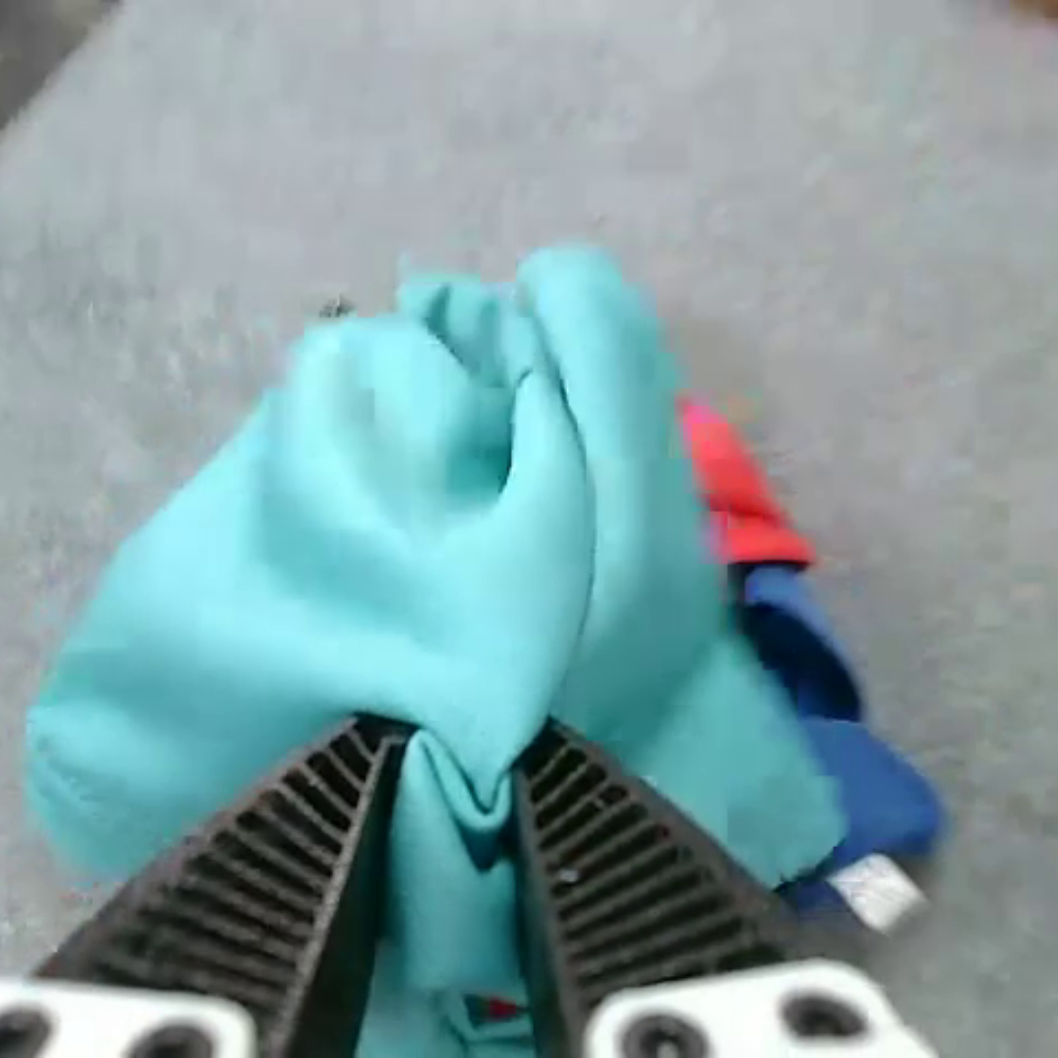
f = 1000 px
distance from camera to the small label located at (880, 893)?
255 millimetres
